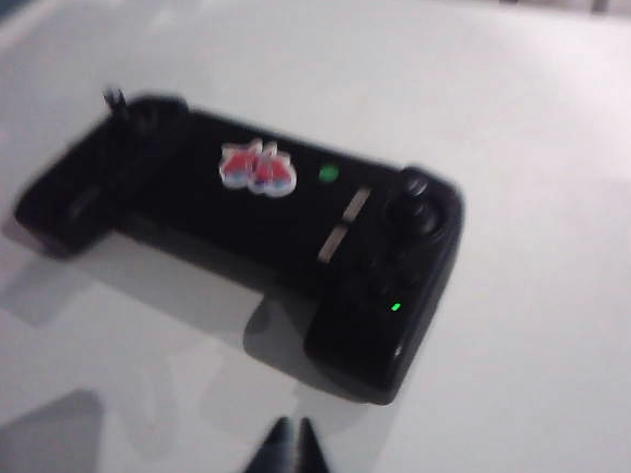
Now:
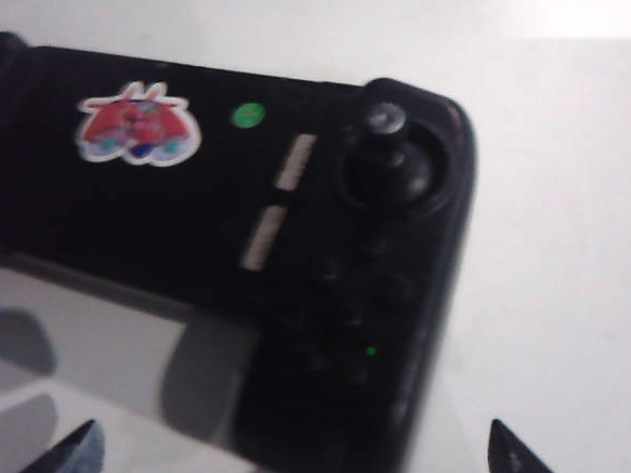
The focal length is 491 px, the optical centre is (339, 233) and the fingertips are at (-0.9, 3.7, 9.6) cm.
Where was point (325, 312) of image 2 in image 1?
[368, 283]
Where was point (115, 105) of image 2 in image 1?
[243, 155]
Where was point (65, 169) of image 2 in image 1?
[209, 187]
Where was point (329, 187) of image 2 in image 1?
[375, 221]
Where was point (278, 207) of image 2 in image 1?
[342, 229]
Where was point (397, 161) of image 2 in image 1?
[418, 211]
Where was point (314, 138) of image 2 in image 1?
[368, 193]
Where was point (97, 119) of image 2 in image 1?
[232, 162]
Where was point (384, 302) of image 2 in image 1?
[402, 283]
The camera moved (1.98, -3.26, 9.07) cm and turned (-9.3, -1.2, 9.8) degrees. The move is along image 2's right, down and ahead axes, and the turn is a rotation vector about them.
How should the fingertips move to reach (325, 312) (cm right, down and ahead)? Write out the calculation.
Same point in image 1: (368, 283)
Lens distortion: small
With the camera's turn undone = (368, 283) rotated by (9.3, 1.2, -9.8) degrees = (379, 197)
Shift in y = 197 - 312 = -115 px
Pixels from centre = 197 - 233 = -36 px
Depth = (focal length * move down - pixels from centre * move ahead) / shift = (491 * (-3.26) - (-36) * 9.07) / (-115) = (-1600.66 - (-326.52)) / (-115) = -1274.14 / (-115) = 11.1 cm
Right of the camera = (x - centre x) * depth / focal length = (325 - 339) * 11.1 / 491 = -0.3 cm
Down from the camera = (y - centre y) * depth / focal length = (312 - 233) * 11.1 / 491 = 1.8 cm
From the fingertips = (right, down, depth) - fingertips = (-0.3, 1.8, 11.1) - (-0.9, 3.7, 9.6) = (0.6, -1.9, 1.5) cm
Would closing now pinch that exact spot? no
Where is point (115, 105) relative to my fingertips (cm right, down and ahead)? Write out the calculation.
Same point in image 1: (243, 155)
Lens distortion: small
With the camera's turn undone = (243, 155) rotated by (9.3, 1.2, -9.8) degrees = (231, 89)
Shift in x = 231 - 115 = 116 px
Pixels from centre = 231 - 339 = -108 px
Depth = (focal length * move right - pixels from centre * move ahead) / shift = (491 * 1.98 - (-108) * 9.07) / 116 = (972.18 - (-979.56)) / 116 = 1951.74 / 116 = 16.8 cm
Right of the camera = (x - centre x) * depth / focal length = (115 - 339) * 16.8 / 491 = -7.7 cm
Down from the camera = (y - centre y) * depth / focal length = (105 - 233) * 16.8 / 491 = -4.4 cm
From the fingertips = (right, down, depth) - fingertips = (-7.7, -4.4, 16.8) - (-0.9, 3.7, 9.6) = (-6.8, -8.1, 7.2) cm
Would closing now pinch that exact spot? no
